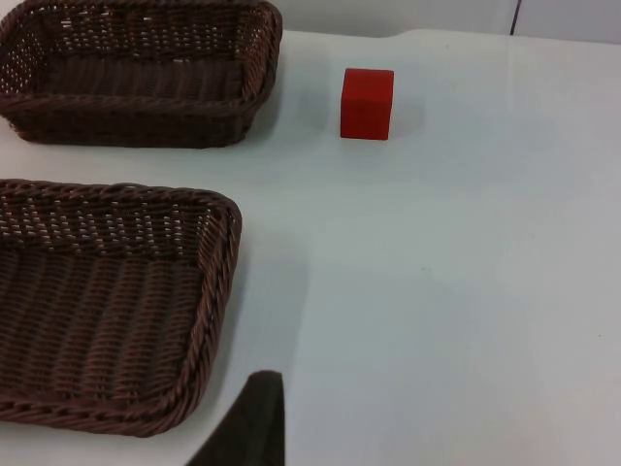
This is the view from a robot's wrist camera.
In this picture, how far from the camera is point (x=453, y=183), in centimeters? Approximately 55.4 centimeters.
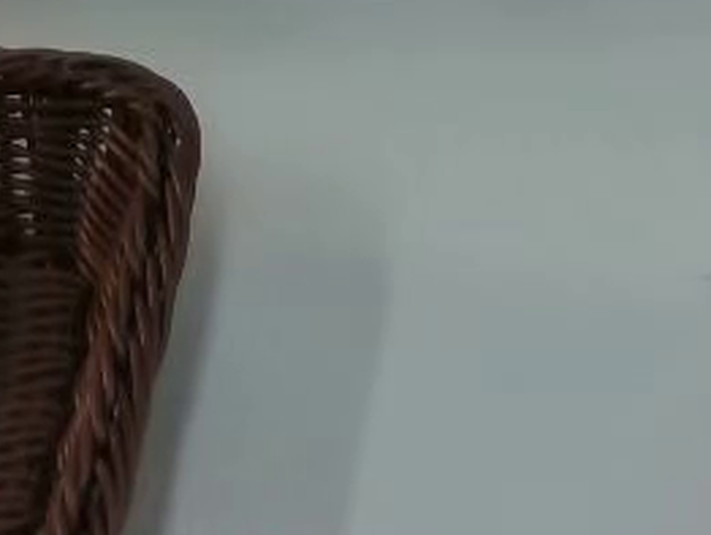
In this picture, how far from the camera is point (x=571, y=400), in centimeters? Approximately 46.2 centimeters.
